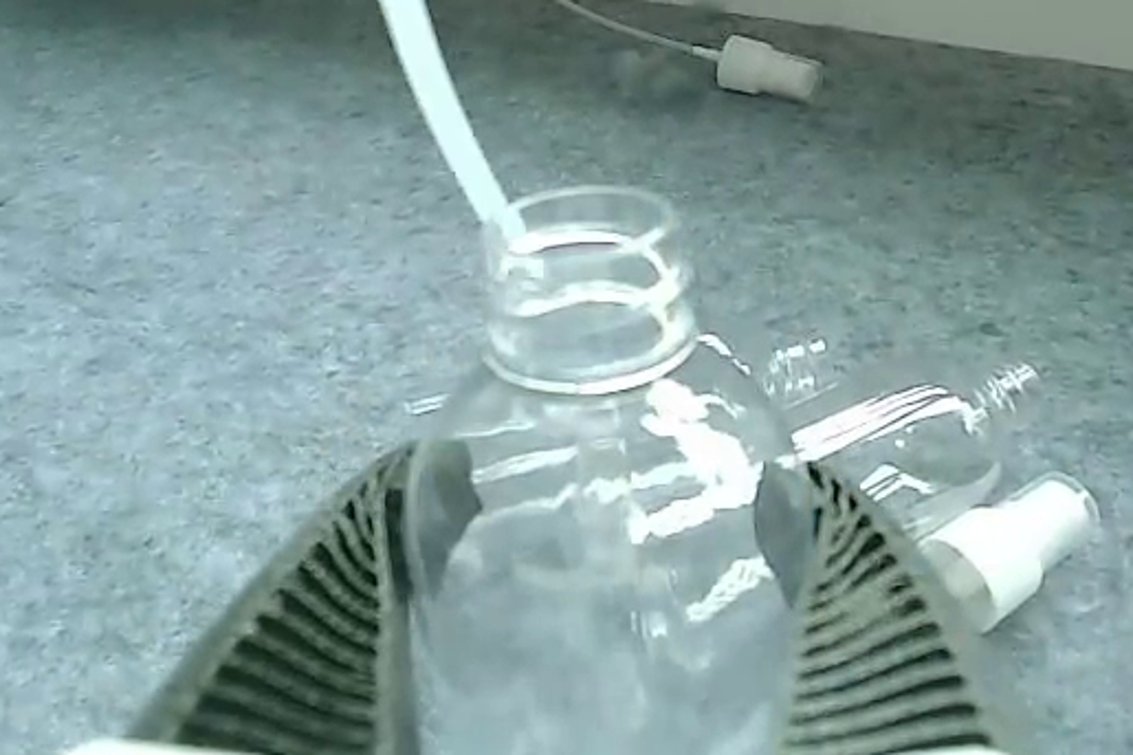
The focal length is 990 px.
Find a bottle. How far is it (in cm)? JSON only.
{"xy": [610, 524], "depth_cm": 10.1}
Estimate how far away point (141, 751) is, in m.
0.072
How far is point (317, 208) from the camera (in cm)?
38.2
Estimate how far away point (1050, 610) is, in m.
0.226
